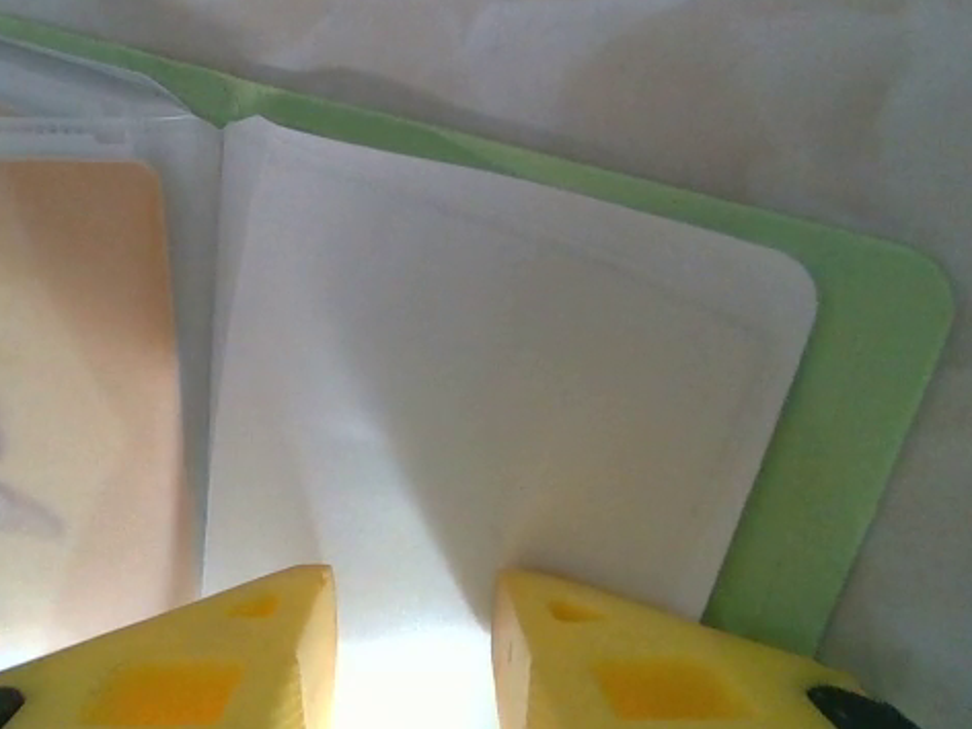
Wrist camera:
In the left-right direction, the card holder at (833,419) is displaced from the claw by 1.4 inches to the right.
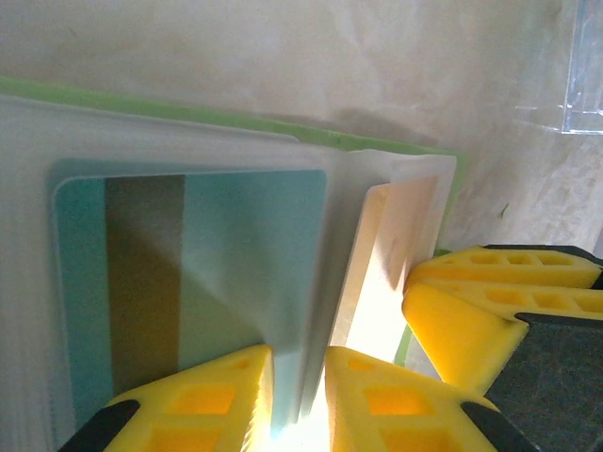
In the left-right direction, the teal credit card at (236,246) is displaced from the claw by 0.5 inches to the left.
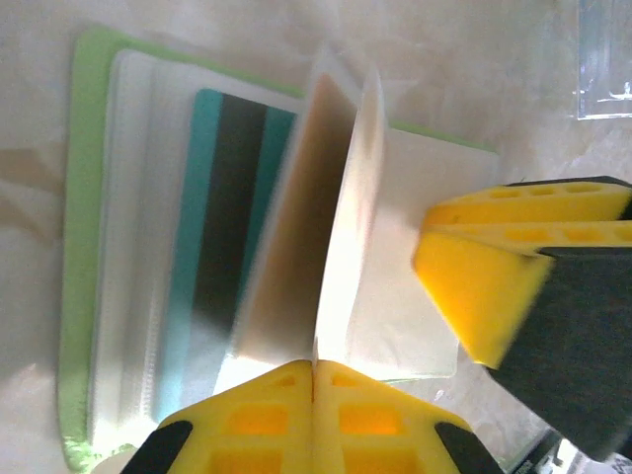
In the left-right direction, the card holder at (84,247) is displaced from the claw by 2.1 inches to the left.
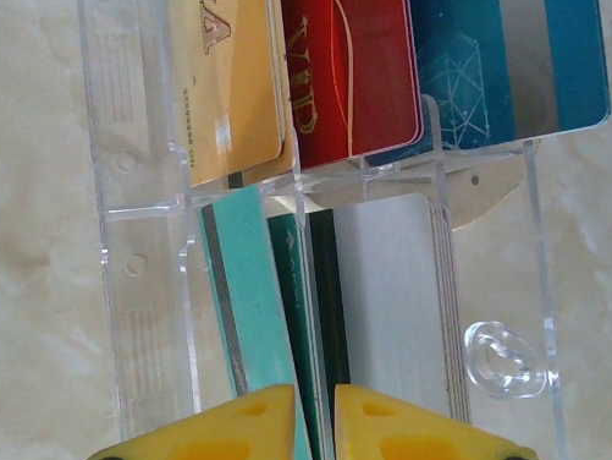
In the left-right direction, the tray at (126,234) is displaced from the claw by 2.6 inches to the left.
